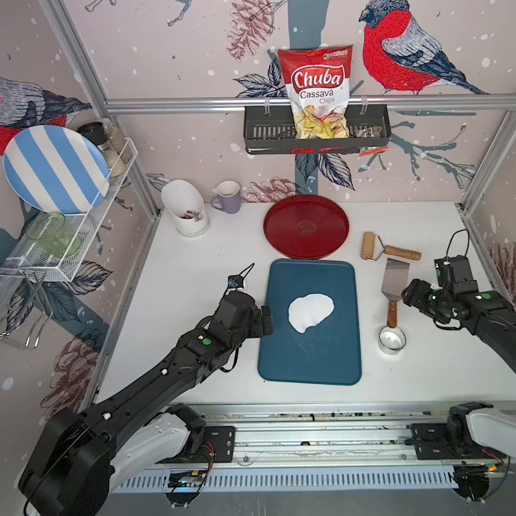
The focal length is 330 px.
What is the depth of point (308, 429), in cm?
78.4
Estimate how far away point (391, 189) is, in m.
1.25
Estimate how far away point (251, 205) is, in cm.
125.2
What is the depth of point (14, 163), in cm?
68.1
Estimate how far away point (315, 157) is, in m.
1.14
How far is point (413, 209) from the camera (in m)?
1.24
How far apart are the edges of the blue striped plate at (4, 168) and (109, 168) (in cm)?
19.9
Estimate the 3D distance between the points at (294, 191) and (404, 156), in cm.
41.1
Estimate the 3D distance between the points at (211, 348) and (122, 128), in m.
0.78
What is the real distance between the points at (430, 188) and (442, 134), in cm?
22.9
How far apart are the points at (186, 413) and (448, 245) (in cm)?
63.4
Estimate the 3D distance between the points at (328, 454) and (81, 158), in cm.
89.4
